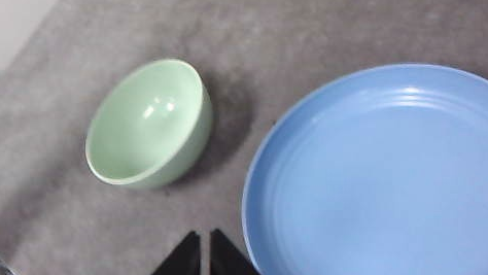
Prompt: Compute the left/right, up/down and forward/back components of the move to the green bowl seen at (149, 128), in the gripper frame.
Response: left by 5.7 centimetres / down by 10.1 centimetres / forward by 36.2 centimetres

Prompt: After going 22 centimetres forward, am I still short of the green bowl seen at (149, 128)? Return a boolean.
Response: true

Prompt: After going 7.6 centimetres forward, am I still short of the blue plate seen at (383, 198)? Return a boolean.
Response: true

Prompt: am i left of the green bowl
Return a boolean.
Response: false

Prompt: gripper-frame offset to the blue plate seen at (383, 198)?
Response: right by 12.5 centimetres / down by 8.7 centimetres / forward by 18.2 centimetres

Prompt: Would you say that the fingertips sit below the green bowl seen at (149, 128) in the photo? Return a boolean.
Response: true

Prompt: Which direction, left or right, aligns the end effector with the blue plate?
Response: right

